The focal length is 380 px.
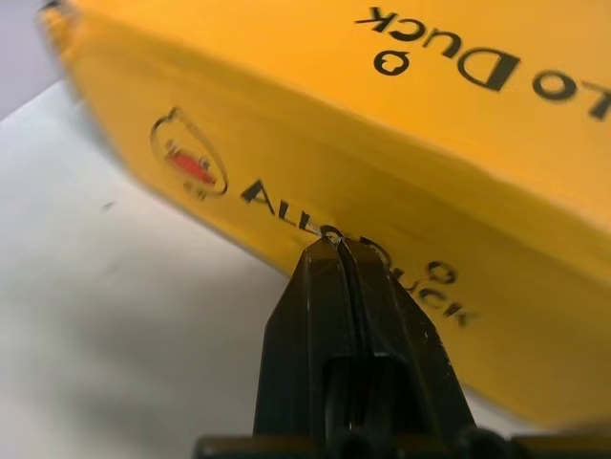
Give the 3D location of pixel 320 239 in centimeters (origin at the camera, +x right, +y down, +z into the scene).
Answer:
(0.4, 0.2, 9.7)

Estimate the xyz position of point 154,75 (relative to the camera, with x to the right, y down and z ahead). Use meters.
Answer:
(-0.039, -0.041, 0.098)

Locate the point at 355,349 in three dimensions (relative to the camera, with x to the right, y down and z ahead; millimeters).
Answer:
(8, 20, 62)

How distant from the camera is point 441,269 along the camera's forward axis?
0.09m

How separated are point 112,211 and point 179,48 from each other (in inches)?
3.40

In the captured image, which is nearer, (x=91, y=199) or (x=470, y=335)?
(x=470, y=335)

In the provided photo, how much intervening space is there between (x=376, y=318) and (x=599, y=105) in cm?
6.4

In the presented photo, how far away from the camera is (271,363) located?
0.06 meters

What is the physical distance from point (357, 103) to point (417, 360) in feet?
0.16

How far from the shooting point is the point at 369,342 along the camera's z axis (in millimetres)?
62

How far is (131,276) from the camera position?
0.433ft

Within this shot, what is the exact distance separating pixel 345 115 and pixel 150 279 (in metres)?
0.09

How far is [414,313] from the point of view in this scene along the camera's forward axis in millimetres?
71

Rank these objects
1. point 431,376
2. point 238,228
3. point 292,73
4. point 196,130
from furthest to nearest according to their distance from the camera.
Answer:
point 238,228 → point 196,130 → point 292,73 → point 431,376

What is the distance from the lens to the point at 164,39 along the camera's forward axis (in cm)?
8.6

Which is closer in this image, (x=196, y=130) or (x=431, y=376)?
(x=431, y=376)

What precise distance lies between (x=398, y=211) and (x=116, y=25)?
0.08m

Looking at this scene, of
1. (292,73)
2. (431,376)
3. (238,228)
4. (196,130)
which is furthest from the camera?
(238,228)

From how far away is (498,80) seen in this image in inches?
3.13

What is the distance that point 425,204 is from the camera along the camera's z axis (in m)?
0.08

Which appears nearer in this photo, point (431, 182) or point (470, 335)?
point (431, 182)

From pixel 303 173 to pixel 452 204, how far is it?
0.114 feet

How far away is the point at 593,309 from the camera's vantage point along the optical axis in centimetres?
6.9
